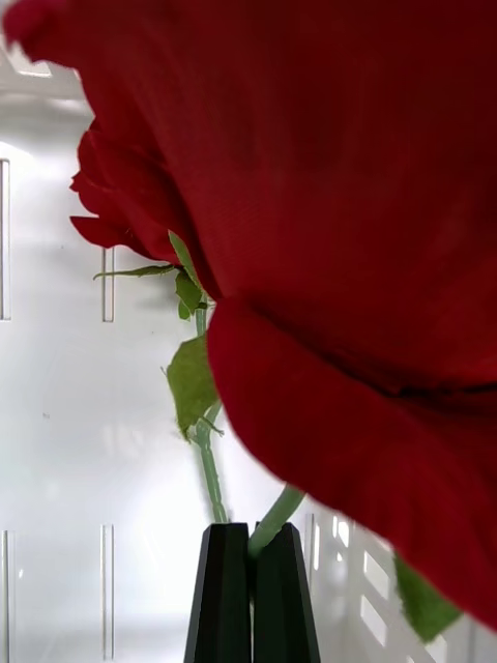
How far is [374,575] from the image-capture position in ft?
0.670

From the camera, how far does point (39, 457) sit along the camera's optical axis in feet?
0.641

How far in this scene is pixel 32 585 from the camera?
0.199 m

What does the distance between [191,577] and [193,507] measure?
0.038m

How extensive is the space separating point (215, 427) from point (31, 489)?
94 mm

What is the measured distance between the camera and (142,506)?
20.5 cm

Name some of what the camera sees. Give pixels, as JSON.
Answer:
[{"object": "red flower", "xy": [341, 258]}]

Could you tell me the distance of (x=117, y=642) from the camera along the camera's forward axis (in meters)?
0.208

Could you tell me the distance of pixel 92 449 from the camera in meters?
0.199

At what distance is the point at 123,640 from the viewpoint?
0.208m

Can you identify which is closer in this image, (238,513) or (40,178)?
(40,178)

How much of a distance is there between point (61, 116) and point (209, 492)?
0.640 ft

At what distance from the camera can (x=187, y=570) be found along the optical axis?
21.0 centimetres

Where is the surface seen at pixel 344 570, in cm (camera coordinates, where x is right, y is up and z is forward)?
(5.5, -13.0, 22.1)

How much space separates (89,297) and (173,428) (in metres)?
0.076

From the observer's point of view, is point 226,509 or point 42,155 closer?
point 42,155

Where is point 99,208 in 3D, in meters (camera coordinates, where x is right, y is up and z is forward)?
(-0.064, 0.056, 0.182)
